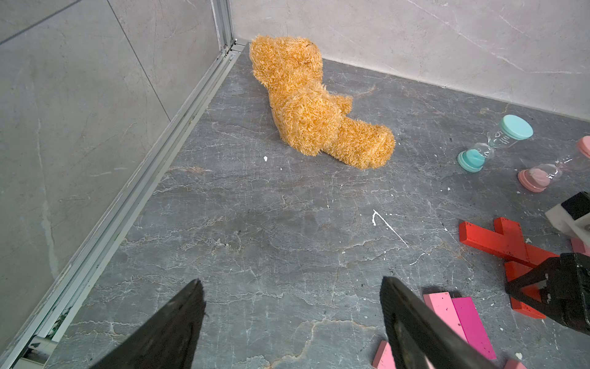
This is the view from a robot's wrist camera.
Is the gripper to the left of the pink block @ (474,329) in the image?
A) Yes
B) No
A
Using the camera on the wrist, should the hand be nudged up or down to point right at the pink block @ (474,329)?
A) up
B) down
B
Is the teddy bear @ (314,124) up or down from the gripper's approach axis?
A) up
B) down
A
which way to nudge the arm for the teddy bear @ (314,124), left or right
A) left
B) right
B
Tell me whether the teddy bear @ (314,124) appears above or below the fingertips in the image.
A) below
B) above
B
